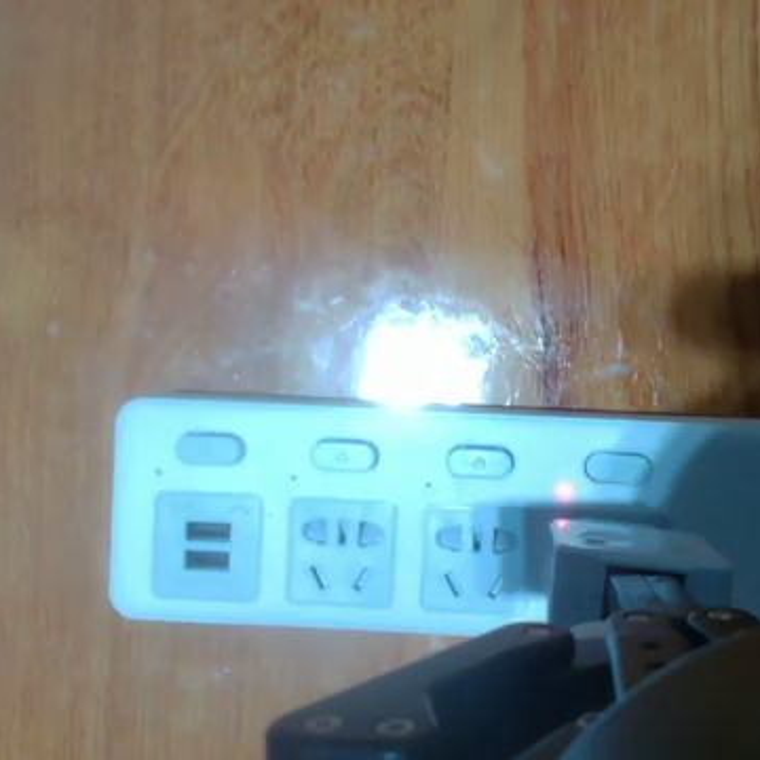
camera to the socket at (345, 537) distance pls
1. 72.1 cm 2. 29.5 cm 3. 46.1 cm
2
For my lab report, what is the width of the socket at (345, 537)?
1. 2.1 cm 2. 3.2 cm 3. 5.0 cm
2
